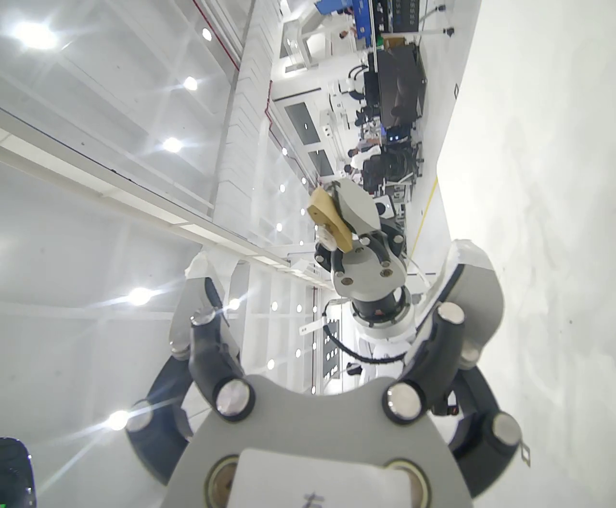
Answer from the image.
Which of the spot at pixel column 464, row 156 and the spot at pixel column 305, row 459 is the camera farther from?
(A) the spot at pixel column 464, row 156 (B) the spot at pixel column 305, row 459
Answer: (A)
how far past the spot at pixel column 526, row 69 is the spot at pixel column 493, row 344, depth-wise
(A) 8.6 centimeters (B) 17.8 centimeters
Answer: (B)
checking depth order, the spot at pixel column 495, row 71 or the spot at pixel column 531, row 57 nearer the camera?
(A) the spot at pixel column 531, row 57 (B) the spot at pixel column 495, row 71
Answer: (A)
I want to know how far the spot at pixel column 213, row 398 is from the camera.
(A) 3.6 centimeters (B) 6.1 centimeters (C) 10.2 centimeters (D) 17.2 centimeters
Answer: (B)
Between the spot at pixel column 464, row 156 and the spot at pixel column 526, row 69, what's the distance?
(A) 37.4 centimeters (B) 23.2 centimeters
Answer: (B)
